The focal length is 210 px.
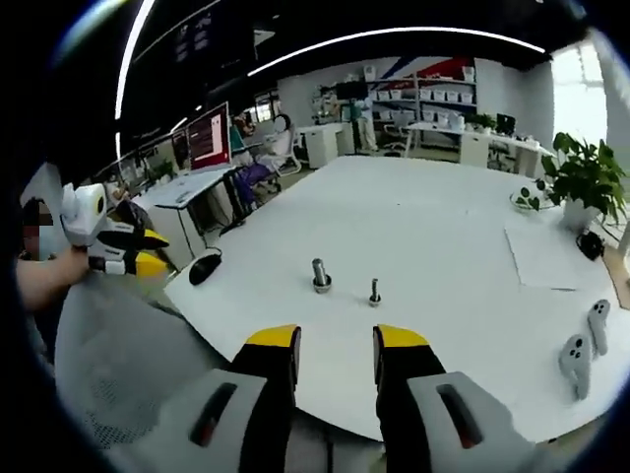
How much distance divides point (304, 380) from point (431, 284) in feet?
0.909

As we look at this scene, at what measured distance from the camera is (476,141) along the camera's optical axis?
2.103 m

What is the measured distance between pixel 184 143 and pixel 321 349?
221.10 inches

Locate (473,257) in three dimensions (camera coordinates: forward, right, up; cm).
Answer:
(37.8, 32.2, -5.0)

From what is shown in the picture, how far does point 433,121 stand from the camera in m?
4.233

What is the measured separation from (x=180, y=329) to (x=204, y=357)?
9.0 cm

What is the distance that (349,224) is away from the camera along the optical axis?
0.570 m

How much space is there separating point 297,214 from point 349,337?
0.456 meters

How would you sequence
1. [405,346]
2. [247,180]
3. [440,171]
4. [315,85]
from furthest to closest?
[315,85], [247,180], [440,171], [405,346]

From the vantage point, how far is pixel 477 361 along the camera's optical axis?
205 millimetres

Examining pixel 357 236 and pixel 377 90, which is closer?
pixel 357 236

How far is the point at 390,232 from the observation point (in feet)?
1.671

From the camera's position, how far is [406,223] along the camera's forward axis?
1.748 feet

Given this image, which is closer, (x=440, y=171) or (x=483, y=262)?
(x=483, y=262)

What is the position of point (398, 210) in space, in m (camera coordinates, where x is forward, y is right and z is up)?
(0.595, 0.209, 0.074)

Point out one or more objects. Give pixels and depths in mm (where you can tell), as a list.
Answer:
- potted plant (585, 176)
- dark mouse (204, 268): 472 mm
- thicker post (321, 276): 368 mm
- threaded stud (374, 292): 335 mm
- table (472, 285): 321 mm

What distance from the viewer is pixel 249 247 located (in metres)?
0.549

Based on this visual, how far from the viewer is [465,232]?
457mm
